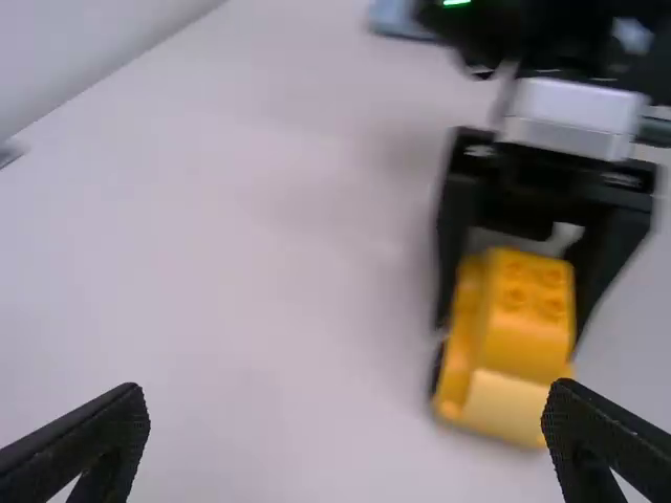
Q1. hey which is further back, the taxi at pixel (524, 325) or point (151, 77)
A1. point (151, 77)

Q2. point (319, 458) further from lens than point (126, 132)
(Y/N)
A2. N

Q3. i need the depth for point (169, 78)
No need to be exact. Don't use digits.
A3. four hundred twelve millimetres

Q4. 94 millimetres: is point (456, 364) farther than that from the camera? (Y/N)
A4. Y

Q5. Is the distance from the camera to point (356, 137) greater than the distance to point (188, 44)? (Y/N)
A5. N

Q6. Estimate, in the real 3D scene, the distance from point (319, 458) to the taxi at pixel (524, 325). No need to be exact. Don't use digits.
A6. one hundred nine millimetres

